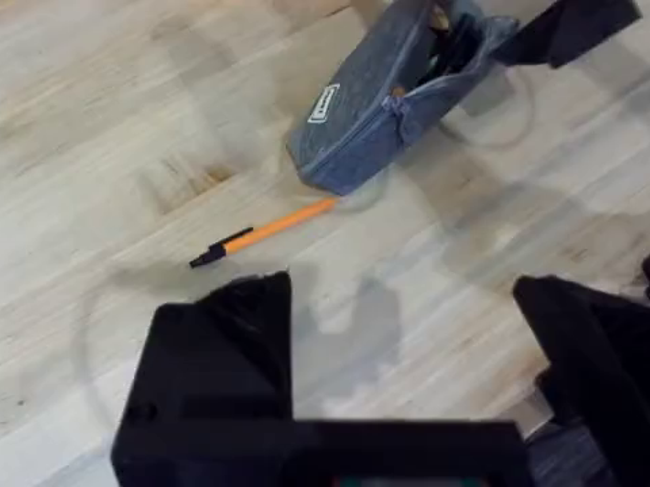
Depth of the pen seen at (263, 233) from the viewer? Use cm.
Estimated at 44.4cm.
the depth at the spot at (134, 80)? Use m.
Estimated at 0.437m.
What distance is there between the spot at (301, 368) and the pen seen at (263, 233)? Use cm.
It comes to 12.7cm.
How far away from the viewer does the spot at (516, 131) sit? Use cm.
Maybe 52.1cm.
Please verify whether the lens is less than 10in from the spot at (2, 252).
no
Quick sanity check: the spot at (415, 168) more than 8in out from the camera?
yes
